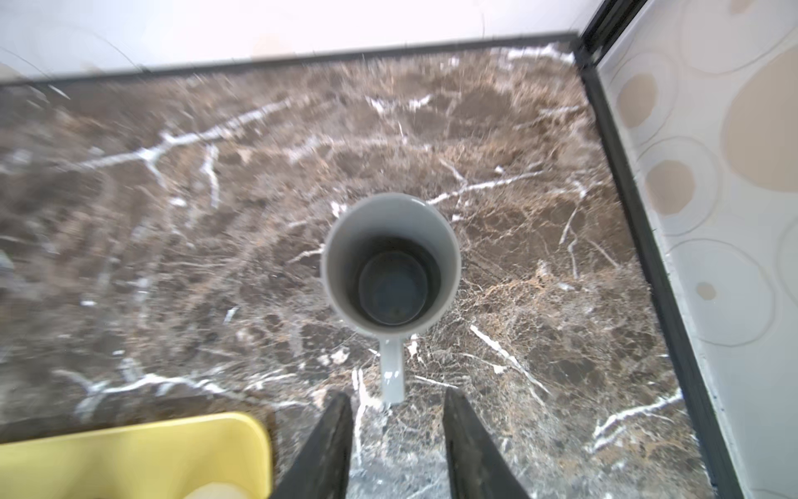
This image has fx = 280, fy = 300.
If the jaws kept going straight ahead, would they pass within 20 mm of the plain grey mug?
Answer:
no
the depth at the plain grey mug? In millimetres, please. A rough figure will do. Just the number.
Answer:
268
